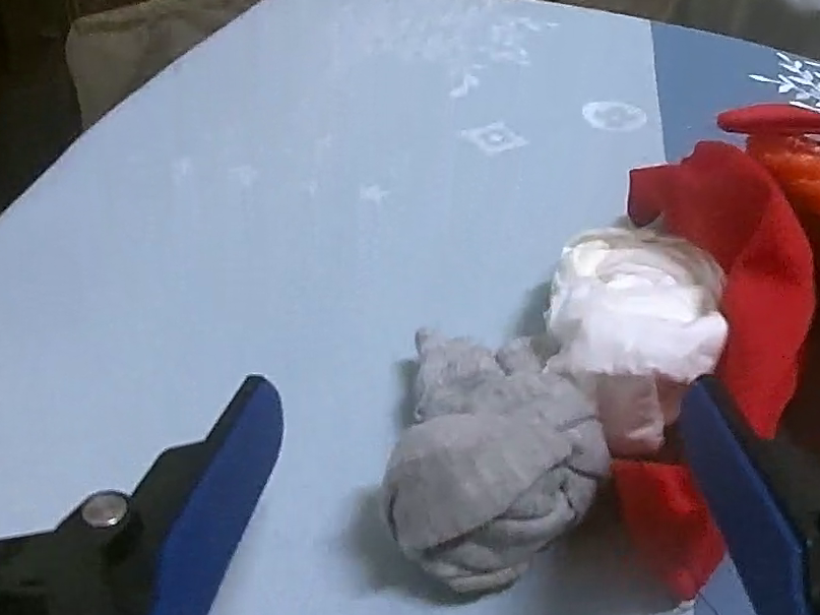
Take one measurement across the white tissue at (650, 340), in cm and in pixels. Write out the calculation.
Real size ≈ 4.1 cm
Edges: (558, 345), (725, 336)
Size in the image = √((725 - 558)² + (345 - 336)²) = 167 px
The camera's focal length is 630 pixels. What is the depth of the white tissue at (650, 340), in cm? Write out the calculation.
Depth = focal length × real size / size in the image = 630 × 4.1 / 167 = 15.5 cm
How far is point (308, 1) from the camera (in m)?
0.41
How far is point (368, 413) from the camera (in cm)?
16.9
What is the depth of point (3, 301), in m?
0.18
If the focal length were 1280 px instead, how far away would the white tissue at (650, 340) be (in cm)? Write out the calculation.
Depth = focal length × real size / size in the image = 1280 × 4.1 / 167 = 31.4 cm
